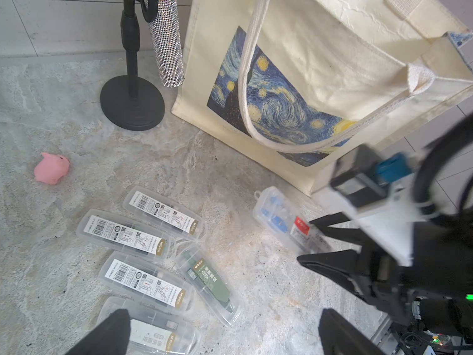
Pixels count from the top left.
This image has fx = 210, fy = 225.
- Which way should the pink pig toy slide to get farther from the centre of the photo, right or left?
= left
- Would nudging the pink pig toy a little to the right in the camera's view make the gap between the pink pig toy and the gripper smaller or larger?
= smaller
